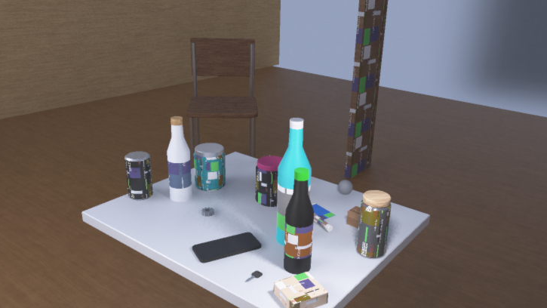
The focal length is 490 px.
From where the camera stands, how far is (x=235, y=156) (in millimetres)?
1666

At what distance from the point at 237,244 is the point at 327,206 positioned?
12.41 inches

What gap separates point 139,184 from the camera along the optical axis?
132.8 cm

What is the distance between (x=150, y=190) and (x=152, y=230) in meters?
0.184

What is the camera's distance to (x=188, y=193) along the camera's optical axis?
134.8 centimetres

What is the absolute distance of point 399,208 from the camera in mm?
1328

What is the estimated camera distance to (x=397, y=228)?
1.227m

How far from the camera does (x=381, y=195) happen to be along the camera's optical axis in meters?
1.071

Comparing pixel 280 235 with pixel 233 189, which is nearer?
pixel 280 235

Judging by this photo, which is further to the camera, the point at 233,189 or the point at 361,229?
the point at 233,189

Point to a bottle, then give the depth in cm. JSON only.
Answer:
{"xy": [179, 163], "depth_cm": 130.3}

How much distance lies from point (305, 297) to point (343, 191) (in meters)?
0.514

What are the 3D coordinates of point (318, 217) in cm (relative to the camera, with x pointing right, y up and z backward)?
(11.5, -16.2, -124.1)

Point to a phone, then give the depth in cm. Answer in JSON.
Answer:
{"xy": [225, 247], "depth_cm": 111.8}

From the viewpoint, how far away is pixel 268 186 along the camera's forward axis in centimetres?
129.7

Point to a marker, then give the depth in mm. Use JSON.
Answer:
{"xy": [322, 223], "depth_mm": 1217}

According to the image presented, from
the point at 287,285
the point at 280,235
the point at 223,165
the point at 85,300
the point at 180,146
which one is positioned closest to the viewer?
the point at 287,285

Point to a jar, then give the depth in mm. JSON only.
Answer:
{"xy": [373, 223], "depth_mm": 1060}

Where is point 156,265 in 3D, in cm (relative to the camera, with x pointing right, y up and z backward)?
(-54.5, -52.0, -228.0)

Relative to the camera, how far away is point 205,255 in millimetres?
1085

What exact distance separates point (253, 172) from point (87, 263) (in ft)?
3.877
